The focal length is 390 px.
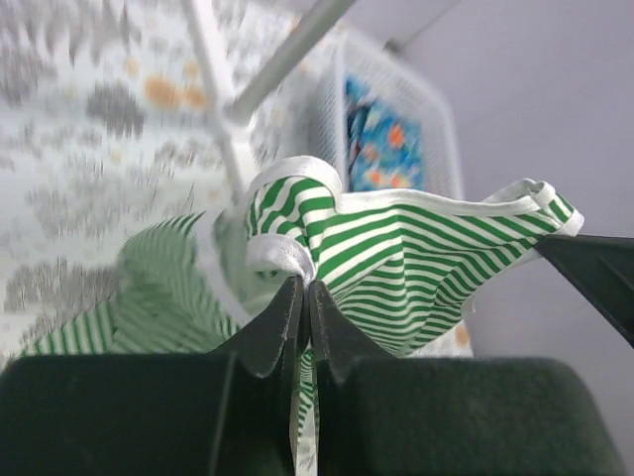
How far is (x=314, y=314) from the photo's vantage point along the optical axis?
107mm

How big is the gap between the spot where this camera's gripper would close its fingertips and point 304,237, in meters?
0.024

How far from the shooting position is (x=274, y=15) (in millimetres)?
597

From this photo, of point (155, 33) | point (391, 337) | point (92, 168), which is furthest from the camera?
point (155, 33)

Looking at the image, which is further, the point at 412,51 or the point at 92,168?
the point at 412,51

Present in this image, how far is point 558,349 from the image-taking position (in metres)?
0.660

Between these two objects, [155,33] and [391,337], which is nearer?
[391,337]

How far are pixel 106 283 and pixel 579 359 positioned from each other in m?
0.713

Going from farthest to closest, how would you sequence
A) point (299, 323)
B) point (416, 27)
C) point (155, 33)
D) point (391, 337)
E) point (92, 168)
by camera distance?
point (416, 27) > point (155, 33) > point (92, 168) > point (391, 337) > point (299, 323)

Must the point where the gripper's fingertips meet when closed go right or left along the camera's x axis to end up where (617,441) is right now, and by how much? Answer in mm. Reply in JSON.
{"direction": "right", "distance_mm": 25}

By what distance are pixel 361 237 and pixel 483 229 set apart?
0.103 m

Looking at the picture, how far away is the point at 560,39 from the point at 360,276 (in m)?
0.657

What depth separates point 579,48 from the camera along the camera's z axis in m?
0.605

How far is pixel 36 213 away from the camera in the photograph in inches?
13.09

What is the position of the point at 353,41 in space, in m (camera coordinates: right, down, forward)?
(0.061, -0.277, 0.534)

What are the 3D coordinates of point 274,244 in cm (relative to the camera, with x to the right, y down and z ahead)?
(-1.3, 0.1, 15.2)

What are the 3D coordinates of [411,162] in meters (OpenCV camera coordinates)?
(0.161, -0.125, 0.610)

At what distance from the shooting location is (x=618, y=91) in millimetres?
575

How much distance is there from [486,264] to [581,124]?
0.500m

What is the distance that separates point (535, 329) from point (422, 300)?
53.7cm

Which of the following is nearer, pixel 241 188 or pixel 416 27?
pixel 241 188

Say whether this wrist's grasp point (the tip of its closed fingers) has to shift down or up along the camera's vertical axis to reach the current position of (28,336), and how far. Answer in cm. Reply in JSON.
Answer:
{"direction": "down", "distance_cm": 5.8}

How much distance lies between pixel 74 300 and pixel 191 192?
0.161 meters

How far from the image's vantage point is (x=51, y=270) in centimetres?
32.9

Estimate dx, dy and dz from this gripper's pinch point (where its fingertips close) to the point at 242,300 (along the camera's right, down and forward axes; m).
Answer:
(-0.033, 0.012, 0.047)

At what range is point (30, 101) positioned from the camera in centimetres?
35.1

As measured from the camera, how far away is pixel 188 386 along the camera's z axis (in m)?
0.036
